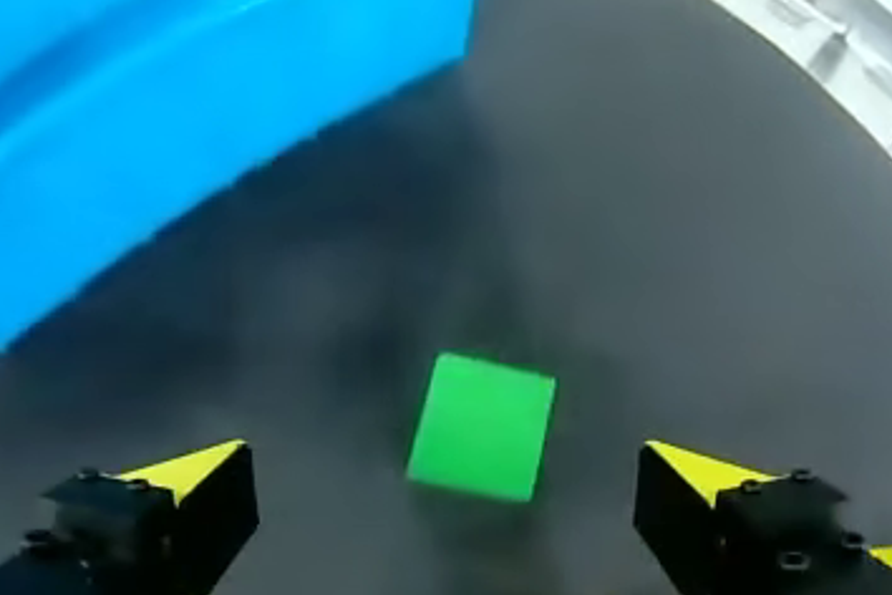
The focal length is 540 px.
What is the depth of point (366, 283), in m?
0.157
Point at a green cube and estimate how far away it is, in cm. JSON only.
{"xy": [485, 419], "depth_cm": 11.6}
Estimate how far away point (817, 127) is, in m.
0.213
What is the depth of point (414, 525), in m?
0.128
